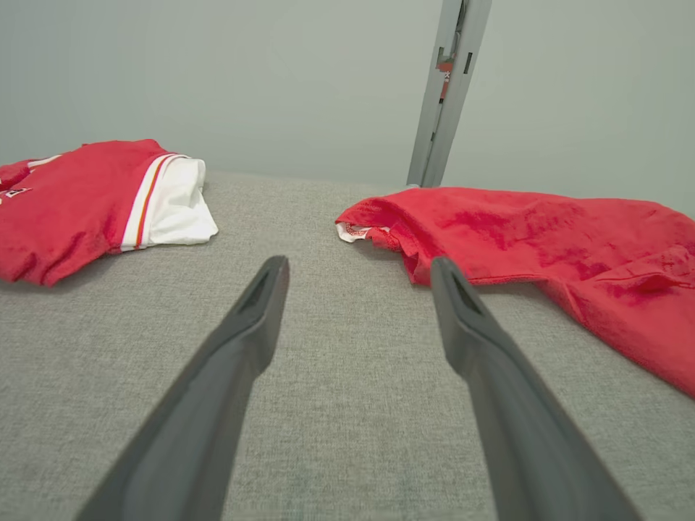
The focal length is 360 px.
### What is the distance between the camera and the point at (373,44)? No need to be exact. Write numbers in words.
Five hundred seventy-nine millimetres.

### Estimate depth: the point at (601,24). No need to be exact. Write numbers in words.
Five hundred seventy-five millimetres.

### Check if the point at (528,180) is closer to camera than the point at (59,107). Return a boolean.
False

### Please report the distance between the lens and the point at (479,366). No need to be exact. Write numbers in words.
Seventy-five millimetres.

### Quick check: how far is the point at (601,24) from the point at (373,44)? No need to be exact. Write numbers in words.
Four hundred two millimetres.

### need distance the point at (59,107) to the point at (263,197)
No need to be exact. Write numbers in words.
Five hundred thirty millimetres.

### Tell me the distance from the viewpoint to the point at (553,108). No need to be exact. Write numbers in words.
Six hundred sixty millimetres.

